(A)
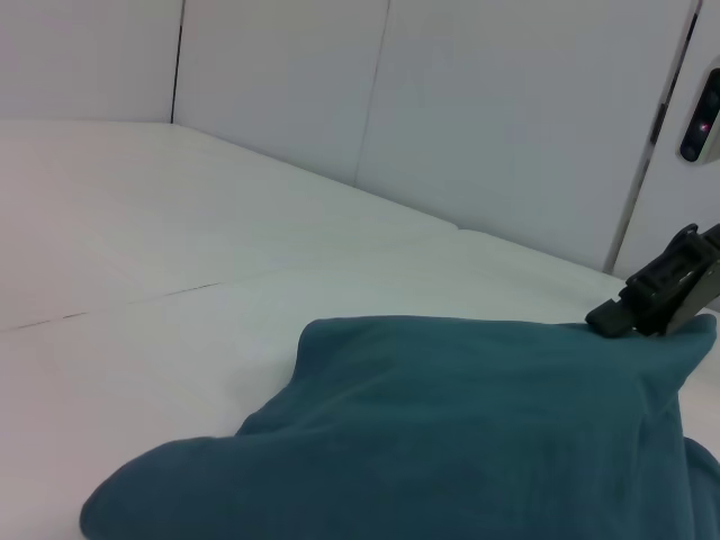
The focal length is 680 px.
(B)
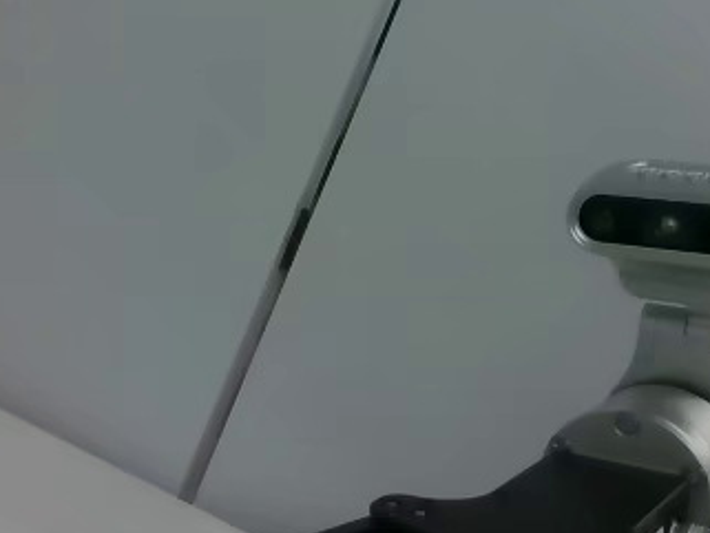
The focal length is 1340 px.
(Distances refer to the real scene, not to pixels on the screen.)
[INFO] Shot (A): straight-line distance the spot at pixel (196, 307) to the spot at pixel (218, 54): 28.4 in
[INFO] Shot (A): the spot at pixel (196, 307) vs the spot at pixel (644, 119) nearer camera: the spot at pixel (196, 307)
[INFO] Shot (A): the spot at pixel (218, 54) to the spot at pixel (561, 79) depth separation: 11.0 in
